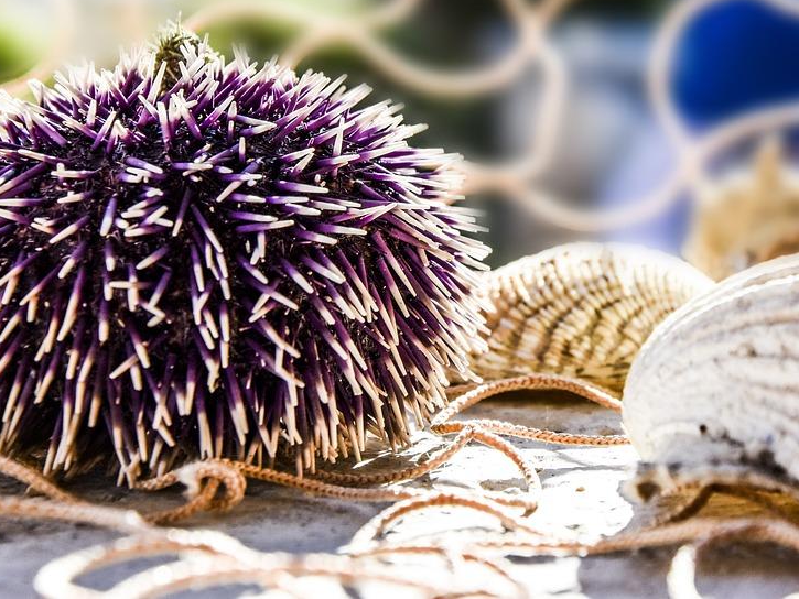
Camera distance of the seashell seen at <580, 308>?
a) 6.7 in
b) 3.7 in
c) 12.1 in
c
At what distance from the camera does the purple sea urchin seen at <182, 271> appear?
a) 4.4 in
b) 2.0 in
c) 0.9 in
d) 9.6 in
d
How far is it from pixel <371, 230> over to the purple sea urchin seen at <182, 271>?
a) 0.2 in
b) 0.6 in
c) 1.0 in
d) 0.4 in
c
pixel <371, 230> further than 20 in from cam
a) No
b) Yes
a
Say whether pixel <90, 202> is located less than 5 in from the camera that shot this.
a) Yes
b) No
b
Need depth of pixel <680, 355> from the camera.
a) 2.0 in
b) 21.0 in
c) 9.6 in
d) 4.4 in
c
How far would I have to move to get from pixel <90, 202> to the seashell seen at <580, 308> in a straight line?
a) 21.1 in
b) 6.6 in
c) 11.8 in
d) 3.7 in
d
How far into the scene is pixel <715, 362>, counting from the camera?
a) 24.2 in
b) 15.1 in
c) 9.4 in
c
